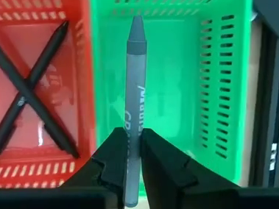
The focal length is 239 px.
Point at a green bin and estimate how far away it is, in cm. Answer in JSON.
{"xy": [225, 73], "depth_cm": 19.1}
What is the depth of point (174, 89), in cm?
22.9
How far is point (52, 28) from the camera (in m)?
0.204
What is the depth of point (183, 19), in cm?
21.8
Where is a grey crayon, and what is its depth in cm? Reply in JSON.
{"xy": [134, 73], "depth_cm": 9.1}
